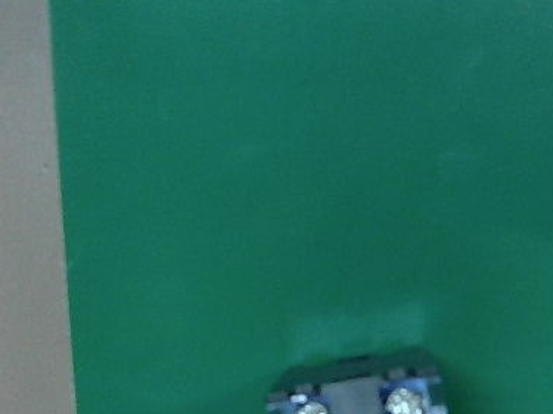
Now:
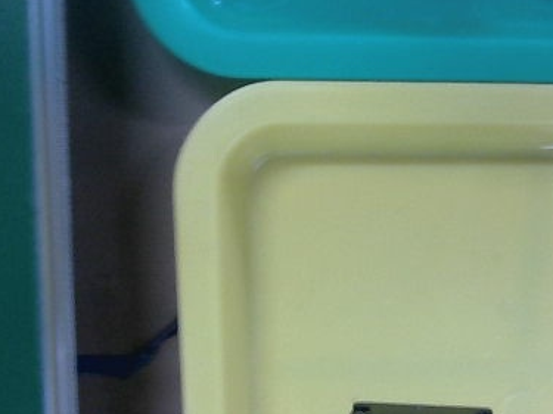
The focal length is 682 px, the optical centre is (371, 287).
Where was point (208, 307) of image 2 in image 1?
out of view
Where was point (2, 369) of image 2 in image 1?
out of view
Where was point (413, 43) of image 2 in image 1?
out of view
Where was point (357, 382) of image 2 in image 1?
out of view
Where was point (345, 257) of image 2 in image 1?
out of view
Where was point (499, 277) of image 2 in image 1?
out of view
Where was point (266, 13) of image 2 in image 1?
out of view
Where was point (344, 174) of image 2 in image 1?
out of view
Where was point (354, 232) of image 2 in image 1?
out of view
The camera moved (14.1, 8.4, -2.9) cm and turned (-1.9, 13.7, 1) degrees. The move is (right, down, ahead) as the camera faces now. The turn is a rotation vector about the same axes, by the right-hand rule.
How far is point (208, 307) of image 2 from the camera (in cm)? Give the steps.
Match in image 1: out of view, so can't triangulate
Depth by eye ≈ 23.8 cm
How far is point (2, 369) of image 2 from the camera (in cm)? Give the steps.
Match in image 1: out of view, so can't triangulate
Depth by eye ≈ 19.1 cm
